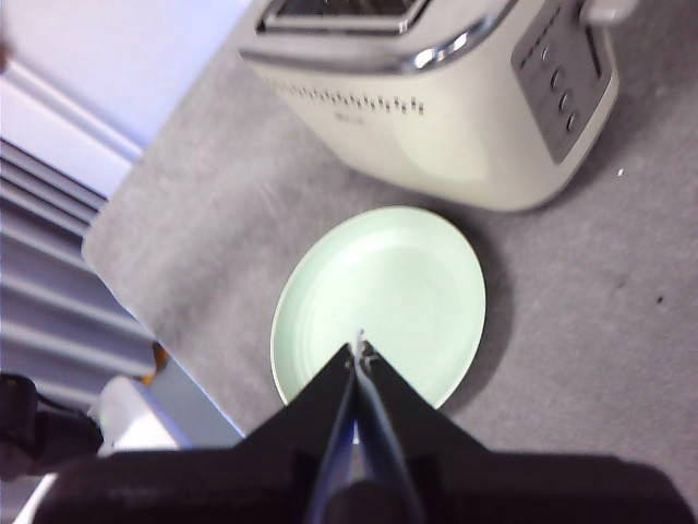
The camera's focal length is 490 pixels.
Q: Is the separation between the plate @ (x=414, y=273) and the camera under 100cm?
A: Yes.
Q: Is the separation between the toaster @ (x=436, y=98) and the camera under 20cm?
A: No.
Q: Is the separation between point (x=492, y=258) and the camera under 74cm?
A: Yes.
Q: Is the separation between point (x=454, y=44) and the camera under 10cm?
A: No.
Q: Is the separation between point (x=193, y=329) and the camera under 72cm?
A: Yes.
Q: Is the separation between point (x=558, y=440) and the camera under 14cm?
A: No.
